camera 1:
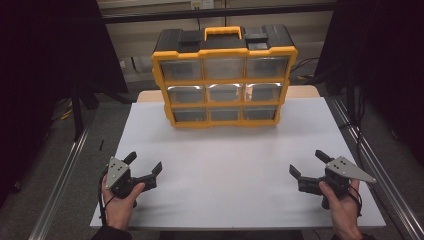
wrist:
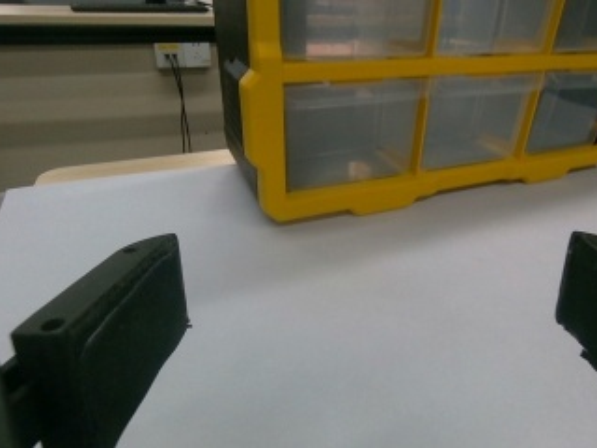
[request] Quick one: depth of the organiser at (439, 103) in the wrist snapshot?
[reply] About 0.322 metres
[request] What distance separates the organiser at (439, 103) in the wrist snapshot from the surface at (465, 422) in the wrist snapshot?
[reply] About 0.242 metres
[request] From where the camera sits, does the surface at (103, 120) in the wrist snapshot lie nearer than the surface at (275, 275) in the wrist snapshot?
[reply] No
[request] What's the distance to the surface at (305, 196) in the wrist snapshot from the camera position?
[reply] About 0.307 metres
